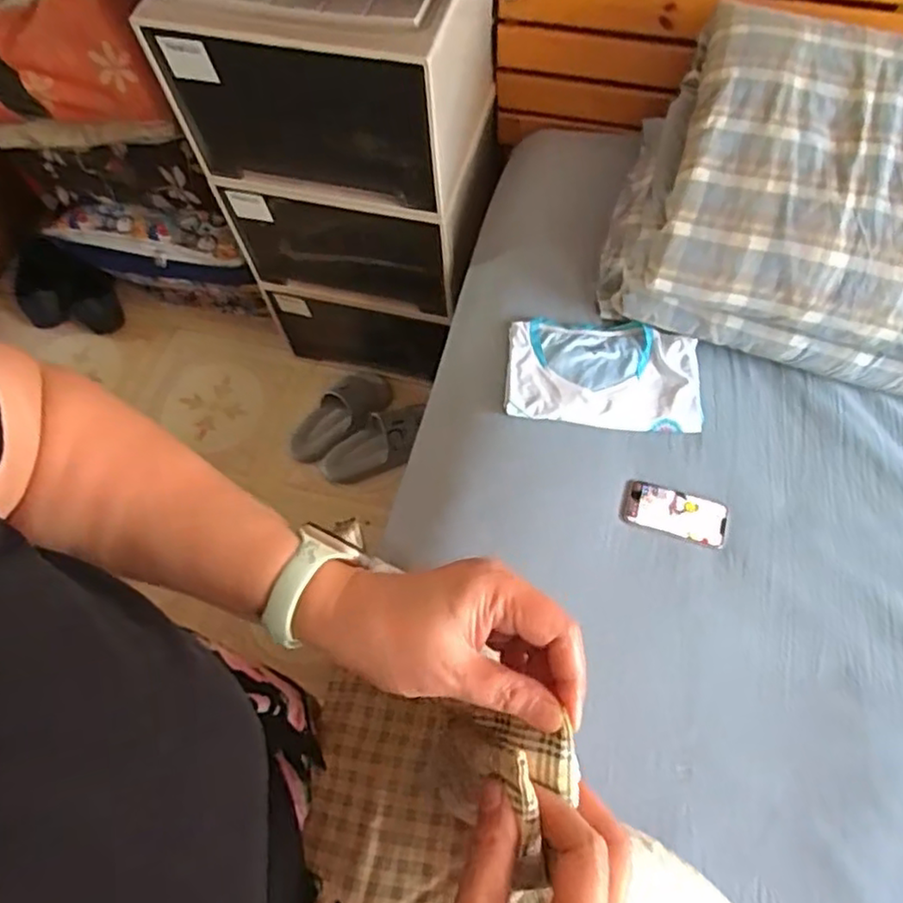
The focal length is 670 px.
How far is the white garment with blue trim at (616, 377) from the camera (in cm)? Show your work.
Edge pixels: (506, 373), (700, 381)
Real size parallel to the image plane: about 30.6 cm
Size in the image = sqrt((700 - 506)^2 + (381 - 373)^2) = 194 px
Distance from the camera = focal length * real size / size in the image = 670 * 30.6 / 194 = 105.7 cm
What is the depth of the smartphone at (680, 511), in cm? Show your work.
Edge pixels: (622, 499), (727, 529)
Real size parallel to the image plane: about 15.8 cm
Size in the image = sqrt((727 - 622)^2 + (529 - 499)^2) = 109 px
Distance from the camera = focal length * real size / size in the image = 670 * 15.8 / 109 = 97.1 cm
